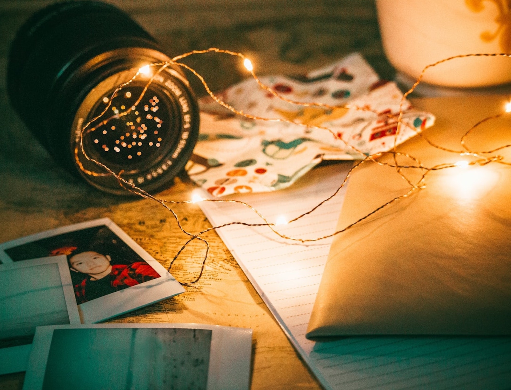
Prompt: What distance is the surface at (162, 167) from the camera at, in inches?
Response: 10.6 inches

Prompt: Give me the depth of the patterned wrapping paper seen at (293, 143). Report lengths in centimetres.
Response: 29.8 centimetres

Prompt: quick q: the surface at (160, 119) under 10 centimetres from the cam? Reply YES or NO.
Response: NO

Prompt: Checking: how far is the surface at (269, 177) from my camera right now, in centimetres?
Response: 28.0 centimetres

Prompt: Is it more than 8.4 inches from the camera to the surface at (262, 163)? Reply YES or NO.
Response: YES

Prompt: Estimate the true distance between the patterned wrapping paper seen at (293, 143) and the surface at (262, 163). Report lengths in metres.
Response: 0.019 metres

